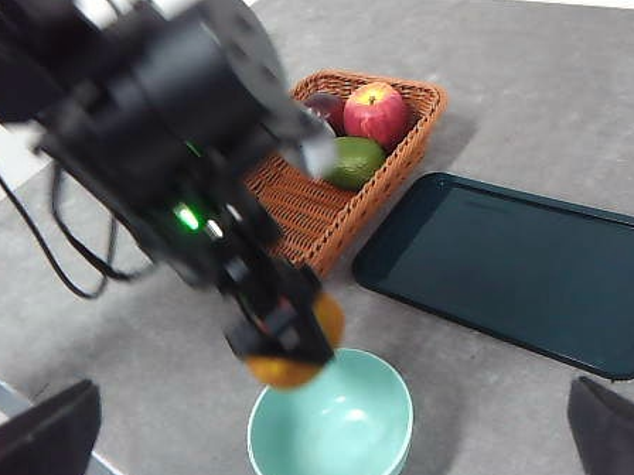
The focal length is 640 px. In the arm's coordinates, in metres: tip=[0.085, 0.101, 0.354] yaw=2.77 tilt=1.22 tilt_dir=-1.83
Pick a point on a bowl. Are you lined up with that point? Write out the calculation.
Bowl: at (333, 448)
Going straight down, the gripper lands: below the image
Offset right in the image ≈ -0.092 m
Offset up in the image ≈ 0.184 m
Image right, in the arm's axes = (cos(yaw), sin(yaw)) = (cos(2.77), sin(2.77)) = (-0.932, 0.363)
Image up, in the arm's axes = (-sin(yaw), cos(yaw)) = (-0.363, -0.932)
Move = offset right · image right + offset up · image up = -0.092 · (-0.932, 0.363) + 0.184 · (-0.363, -0.932) = (0.019, -0.205) m
New position = tip + move = (0.085, 0.101) + (0.019, -0.205) = (0.104, -0.104) m
Distance to move = √(0.019² + (-0.205)²) = 0.206 m
Lined up (within 0.02 m)? 0.206 ≥ 0.02, so no
